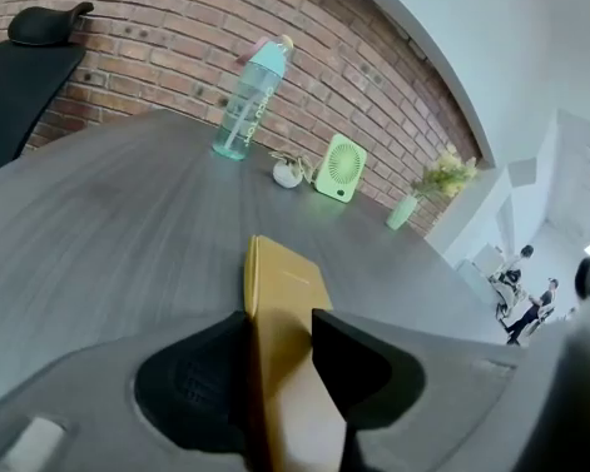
Please compute the straight-line distance between the spot at pixel (153, 277) and the spot at pixel (420, 93). Report lengths in centimeters. No need to be exact.

106

Compare the spot at pixel (163, 233) with the spot at pixel (153, 277): which one is closer to the camera?

spot at pixel (153, 277)

Is the spot at pixel (435, 193) farther from the camera than the spot at pixel (241, 85)?

Yes

Any idea how far the spot at pixel (163, 233) is from the spot at pixel (435, 193)? Report lengths in centimeters. No need to be exact.

69

If I'm looking through this camera, how far away is the spot at pixel (281, 70)? Report lengths in centimeters. No need to be exact.

28

what depth is the spot at pixel (341, 95) at
Report lengths in centimeters. No need to be exact.

58

Quick one: depth of the spot at pixel (420, 93)? Report lengths in centimeters. No need to be exact.

62

Taking depth into account, what's the distance between the spot at pixel (241, 85) and the spot at pixel (281, 70)? Report lengths in centimeters. No need to be exact.

8

